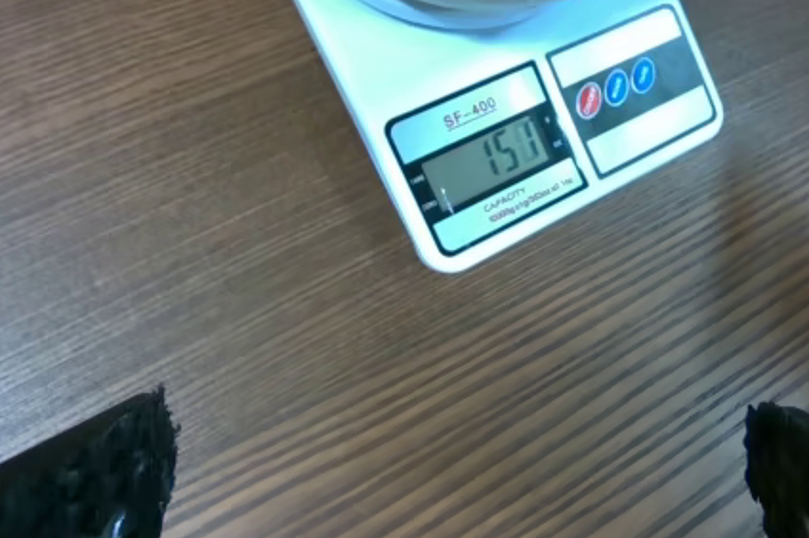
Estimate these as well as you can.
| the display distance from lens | 0.241m. |
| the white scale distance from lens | 0.244m. |
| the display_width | 0.020m. |
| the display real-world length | 0.049m. |
